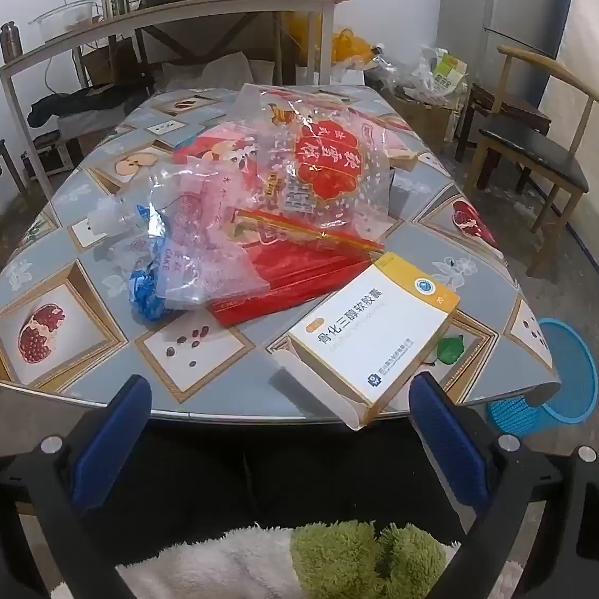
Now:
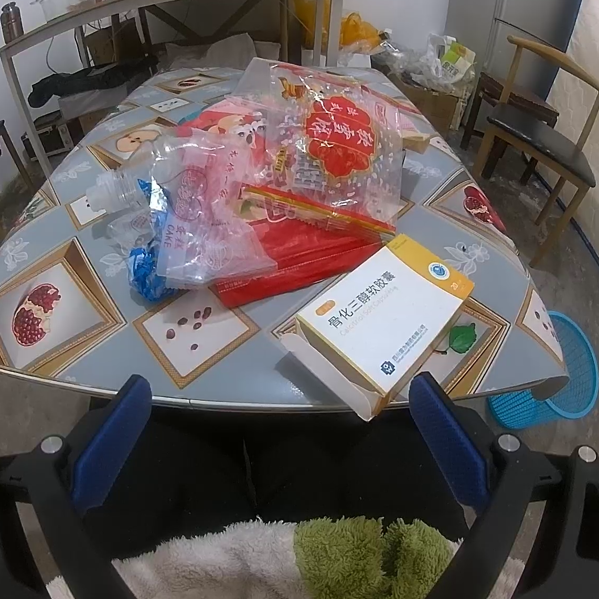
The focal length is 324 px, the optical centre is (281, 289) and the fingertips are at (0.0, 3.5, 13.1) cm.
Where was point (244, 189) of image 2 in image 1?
[237, 213]
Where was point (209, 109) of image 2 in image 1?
[204, 134]
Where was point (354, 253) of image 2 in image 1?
[344, 271]
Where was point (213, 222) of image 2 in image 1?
[208, 246]
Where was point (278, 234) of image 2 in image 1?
[270, 255]
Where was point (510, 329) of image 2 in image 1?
[498, 339]
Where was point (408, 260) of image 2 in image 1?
[395, 277]
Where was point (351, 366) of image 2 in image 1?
[340, 379]
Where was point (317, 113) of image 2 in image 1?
[305, 138]
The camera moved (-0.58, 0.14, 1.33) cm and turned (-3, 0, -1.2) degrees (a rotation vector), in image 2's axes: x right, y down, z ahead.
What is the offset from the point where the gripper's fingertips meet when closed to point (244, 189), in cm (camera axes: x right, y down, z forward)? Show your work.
Match in image 1: (237, 213)
Lens distortion: small
With the camera's turn undone = (237, 213) rotated by (3, 0, 1.2) degrees = (238, 194)
Parallax in x = 238 - 244 = -6 px, too small to triangulate
Depth by eye ≈ 23.6 cm
Right of the camera ≈ -2.8 cm
Down from the camera ≈ -7.6 cm
Offset = (right, down, depth) - fingertips = (-2.8, -7.6, 23.6) - (0.0, 3.5, 13.1) = (-2.8, -11.1, 10.5) cm
Between the fingers? no
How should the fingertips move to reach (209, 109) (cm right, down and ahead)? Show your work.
Match in image 1: (204, 134)
Lens distortion: too large to triangulate
Depth by eye ≈ 27.9 cm
Right of the camera ≈ -7.1 cm
Down from the camera ≈ -17.9 cm
Offset = (right, down, depth) - fingertips = (-7.1, -17.9, 27.9) - (0.0, 3.5, 13.1) = (-7.1, -21.4, 14.8) cm
Between the fingers? no
